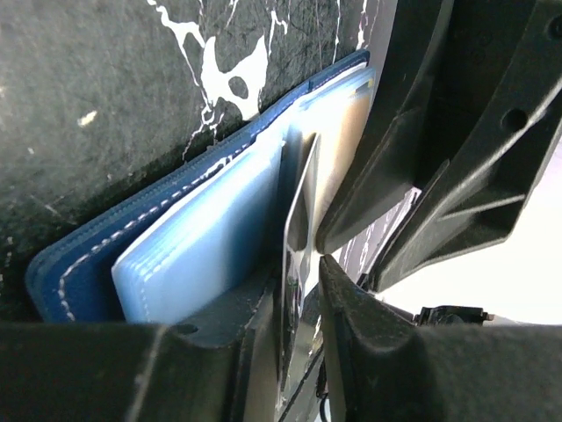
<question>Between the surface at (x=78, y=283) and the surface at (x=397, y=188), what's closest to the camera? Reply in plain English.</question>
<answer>Should be the surface at (x=78, y=283).</answer>
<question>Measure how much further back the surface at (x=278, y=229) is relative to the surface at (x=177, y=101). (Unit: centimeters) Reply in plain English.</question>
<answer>My estimate is 5.2 centimeters.</answer>
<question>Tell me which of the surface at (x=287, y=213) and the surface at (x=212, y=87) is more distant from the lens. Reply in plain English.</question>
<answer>The surface at (x=287, y=213), it's more distant.</answer>
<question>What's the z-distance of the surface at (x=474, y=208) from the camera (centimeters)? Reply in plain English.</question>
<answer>I'd estimate 15.2 centimeters.</answer>
